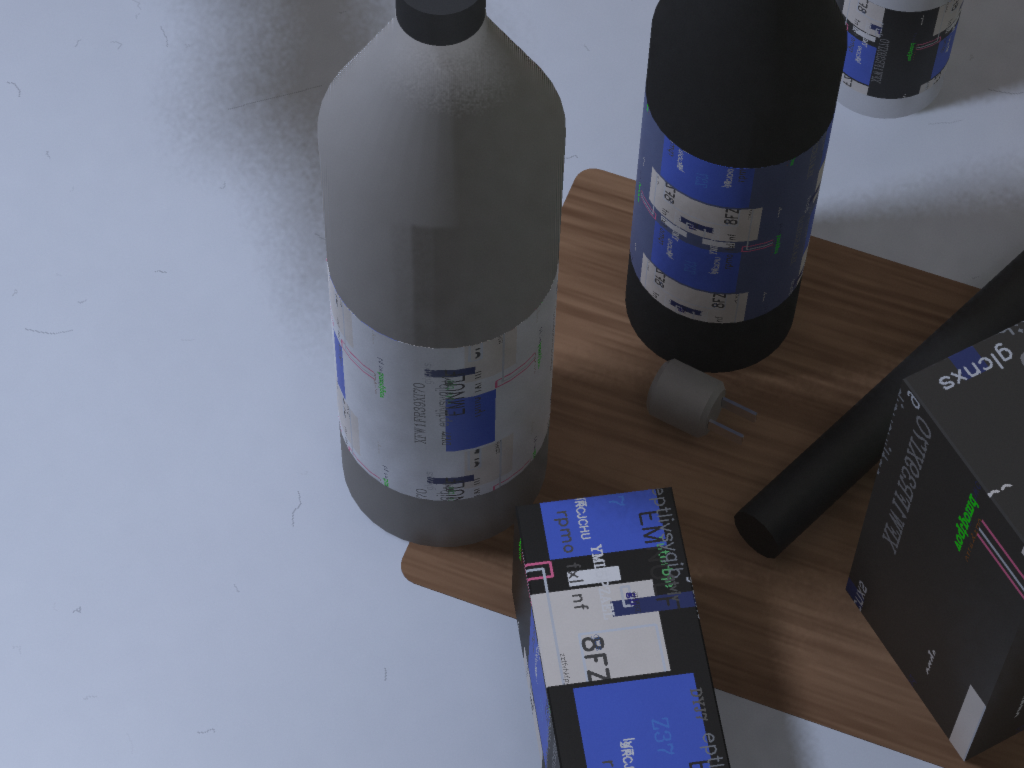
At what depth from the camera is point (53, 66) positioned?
123.3 centimetres

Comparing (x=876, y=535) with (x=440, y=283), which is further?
(x=876, y=535)

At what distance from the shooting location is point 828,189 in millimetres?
1203

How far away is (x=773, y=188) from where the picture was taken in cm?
103.6

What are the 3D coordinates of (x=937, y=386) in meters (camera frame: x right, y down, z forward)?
(0.154, 0.001, 0.949)

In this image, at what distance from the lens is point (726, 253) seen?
1.070 metres

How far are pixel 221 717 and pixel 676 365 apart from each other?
0.798ft

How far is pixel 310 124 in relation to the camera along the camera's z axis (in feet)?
3.994

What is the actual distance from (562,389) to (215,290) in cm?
16.2

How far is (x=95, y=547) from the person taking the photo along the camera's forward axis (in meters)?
1.098

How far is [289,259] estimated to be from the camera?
3.862 feet

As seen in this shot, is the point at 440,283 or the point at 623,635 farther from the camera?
the point at 623,635

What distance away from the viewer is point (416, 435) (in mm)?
1024

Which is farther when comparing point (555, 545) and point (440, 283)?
point (555, 545)

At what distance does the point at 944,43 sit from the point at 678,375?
0.695 feet

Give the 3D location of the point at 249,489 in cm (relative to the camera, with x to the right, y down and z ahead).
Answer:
(-11.2, 4.5, 111.4)

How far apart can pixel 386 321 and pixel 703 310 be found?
19.3cm

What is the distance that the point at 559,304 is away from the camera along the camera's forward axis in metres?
1.166

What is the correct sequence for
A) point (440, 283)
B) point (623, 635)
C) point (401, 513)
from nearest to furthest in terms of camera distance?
point (440, 283), point (623, 635), point (401, 513)

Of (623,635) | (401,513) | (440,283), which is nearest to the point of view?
(440,283)

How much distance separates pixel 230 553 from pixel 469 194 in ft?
0.863

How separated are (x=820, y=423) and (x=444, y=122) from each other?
12.41 inches

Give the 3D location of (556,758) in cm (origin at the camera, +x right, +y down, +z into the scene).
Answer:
(1.7, 14.0, 98.0)
